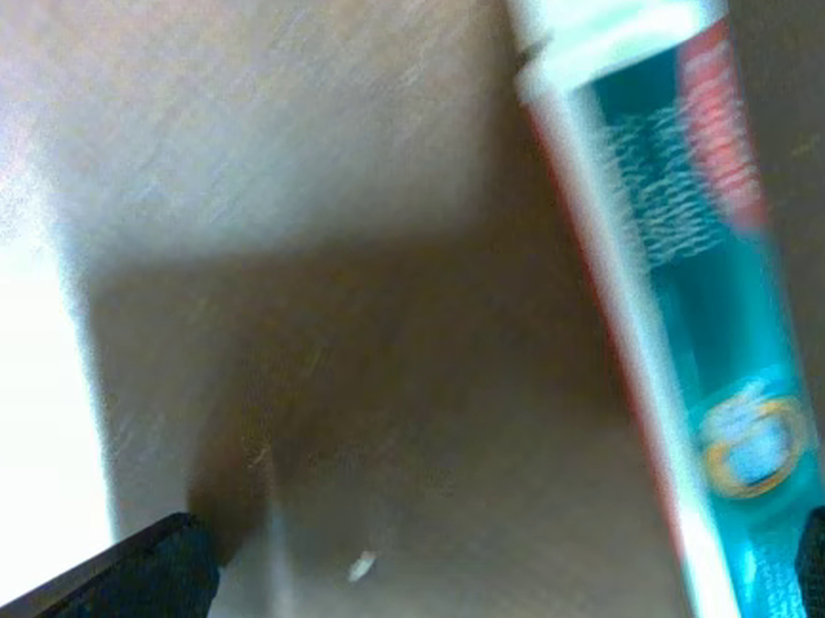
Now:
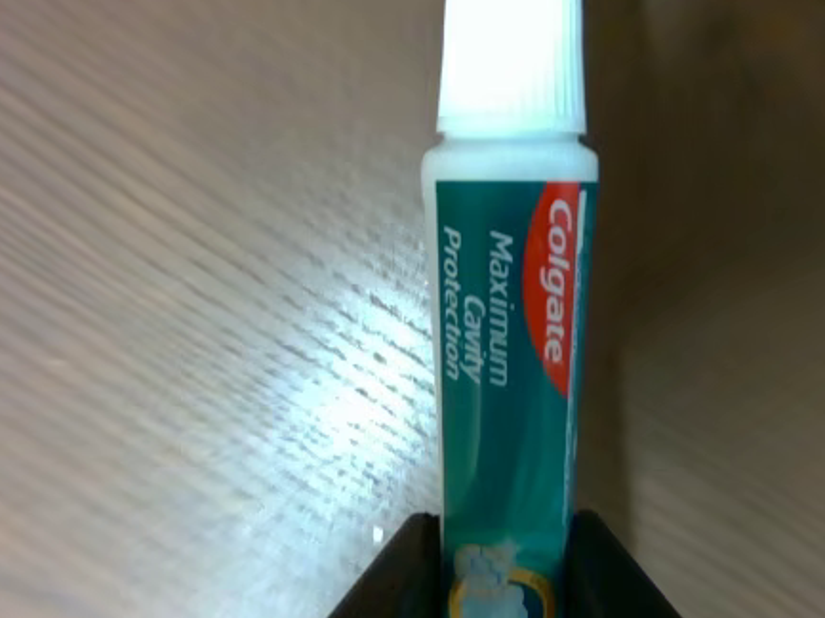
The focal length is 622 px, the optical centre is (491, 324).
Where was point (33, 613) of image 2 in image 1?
out of view
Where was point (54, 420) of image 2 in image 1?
out of view
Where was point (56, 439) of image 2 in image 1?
out of view
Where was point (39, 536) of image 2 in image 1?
out of view
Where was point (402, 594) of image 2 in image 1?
on the gripper
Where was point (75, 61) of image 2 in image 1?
out of view
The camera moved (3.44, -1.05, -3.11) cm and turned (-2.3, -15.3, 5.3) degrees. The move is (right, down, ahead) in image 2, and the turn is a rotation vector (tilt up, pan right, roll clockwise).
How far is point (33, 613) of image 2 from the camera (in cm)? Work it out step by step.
Match in image 1: out of view, so can't triangulate
Depth ~ 15.1 cm
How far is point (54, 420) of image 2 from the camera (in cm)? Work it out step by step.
Match in image 1: out of view, so can't triangulate
Depth ~ 13.4 cm
